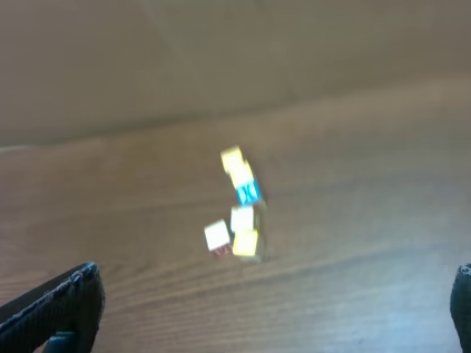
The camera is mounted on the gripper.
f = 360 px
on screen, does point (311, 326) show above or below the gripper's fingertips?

In the picture, point (311, 326) is below the gripper's fingertips.

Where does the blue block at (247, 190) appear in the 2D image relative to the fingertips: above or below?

The blue block at (247, 190) appears above the fingertips in the 2D image.

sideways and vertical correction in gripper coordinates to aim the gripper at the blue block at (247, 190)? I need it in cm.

It's 4.0 cm left and 18.3 cm down in the gripper's frame.

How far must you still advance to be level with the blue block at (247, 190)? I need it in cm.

35.3 cm forward.

